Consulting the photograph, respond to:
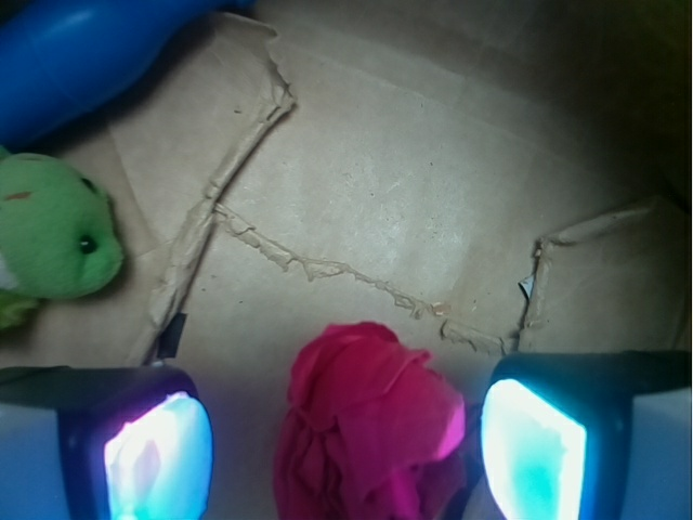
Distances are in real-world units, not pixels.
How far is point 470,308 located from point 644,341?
0.197 feet

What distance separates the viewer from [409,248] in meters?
0.110

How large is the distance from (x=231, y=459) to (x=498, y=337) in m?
0.088

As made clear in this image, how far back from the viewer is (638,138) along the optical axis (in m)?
0.106

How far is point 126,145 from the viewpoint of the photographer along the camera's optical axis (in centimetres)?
10.4

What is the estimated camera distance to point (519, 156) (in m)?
0.111

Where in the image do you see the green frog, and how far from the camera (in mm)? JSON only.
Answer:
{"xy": [49, 238], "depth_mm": 76}

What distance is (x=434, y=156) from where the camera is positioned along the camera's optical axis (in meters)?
0.111

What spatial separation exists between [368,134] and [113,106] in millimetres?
79

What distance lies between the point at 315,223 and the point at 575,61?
91 mm

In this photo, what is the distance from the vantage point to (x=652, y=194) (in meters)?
0.108

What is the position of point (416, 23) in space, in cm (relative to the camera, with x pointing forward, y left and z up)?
(10.3, -2.6, 7.3)

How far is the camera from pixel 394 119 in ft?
0.361

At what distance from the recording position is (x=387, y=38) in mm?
107

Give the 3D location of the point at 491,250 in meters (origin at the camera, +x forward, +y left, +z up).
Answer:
(0.111, -0.051, 0.004)

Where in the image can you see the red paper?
[363,428]
